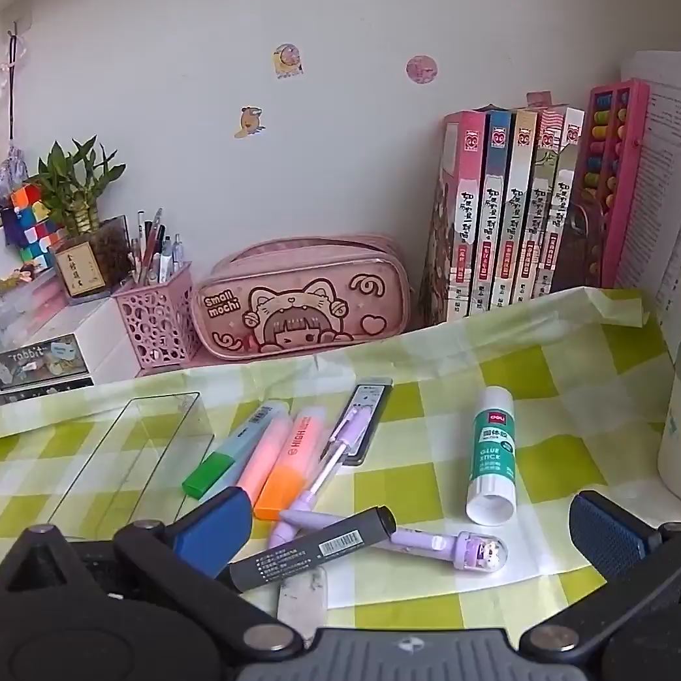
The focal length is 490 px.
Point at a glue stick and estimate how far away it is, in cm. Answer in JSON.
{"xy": [491, 491], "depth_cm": 27.0}
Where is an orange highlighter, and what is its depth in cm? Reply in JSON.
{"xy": [288, 476], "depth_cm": 31.9}
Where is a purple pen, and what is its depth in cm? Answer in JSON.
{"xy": [473, 553], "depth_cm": 24.6}
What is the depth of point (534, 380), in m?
0.400
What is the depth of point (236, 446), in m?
0.351
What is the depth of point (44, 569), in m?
0.065
